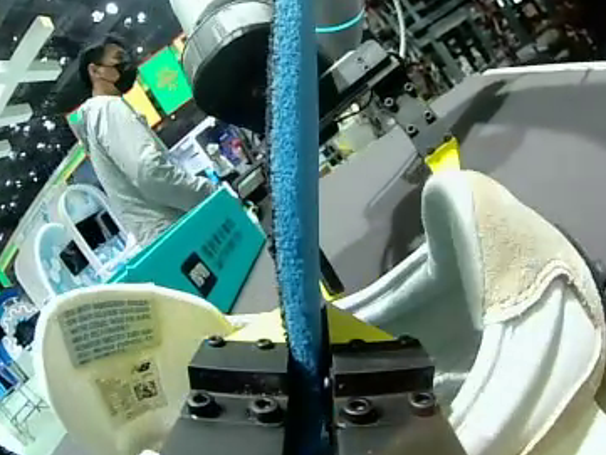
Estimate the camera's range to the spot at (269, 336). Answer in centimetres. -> 9.5cm
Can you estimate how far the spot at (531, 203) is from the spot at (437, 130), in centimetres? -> 13.3cm
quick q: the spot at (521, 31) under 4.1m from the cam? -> Yes
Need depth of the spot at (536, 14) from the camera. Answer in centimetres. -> 189.5cm
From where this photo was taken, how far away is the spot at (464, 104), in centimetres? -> 61.8cm
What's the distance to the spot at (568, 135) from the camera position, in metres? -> 0.266m
